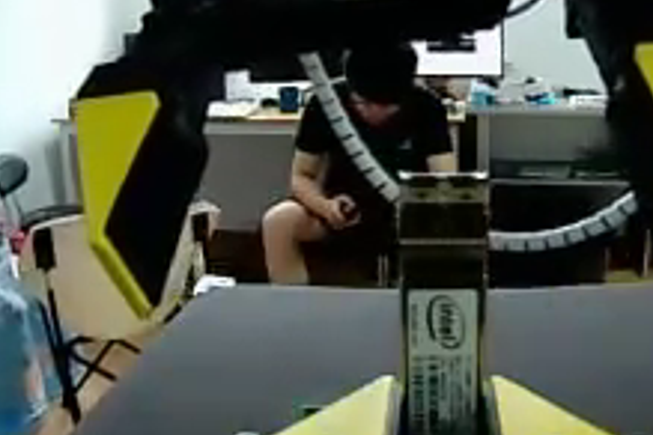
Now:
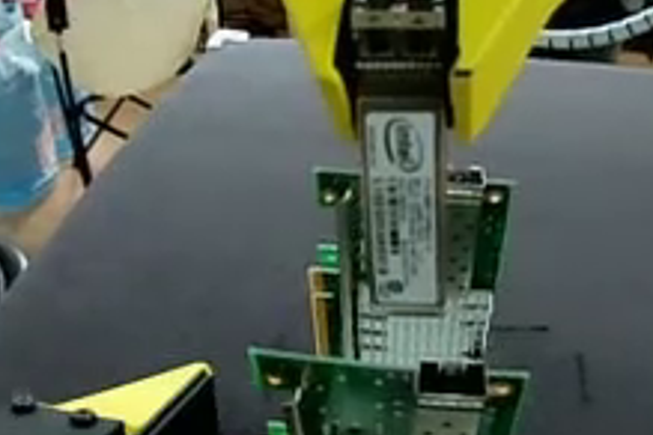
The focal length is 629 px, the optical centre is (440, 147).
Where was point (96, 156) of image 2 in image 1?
[86, 396]
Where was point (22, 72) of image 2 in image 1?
[9, 307]
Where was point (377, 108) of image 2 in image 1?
moved
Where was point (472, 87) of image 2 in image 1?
moved
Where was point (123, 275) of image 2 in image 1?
out of view
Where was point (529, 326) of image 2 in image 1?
out of view
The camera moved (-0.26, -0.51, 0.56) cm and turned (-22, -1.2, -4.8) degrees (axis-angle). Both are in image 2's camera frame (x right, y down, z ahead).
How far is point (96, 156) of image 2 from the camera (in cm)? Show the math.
In image 1: (86, 396)
Lens distortion: too large to triangulate
Depth by eye: about 174.9 cm
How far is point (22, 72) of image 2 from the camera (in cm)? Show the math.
In image 1: (9, 307)
Lens distortion: too large to triangulate
Depth by eye: about 141.1 cm
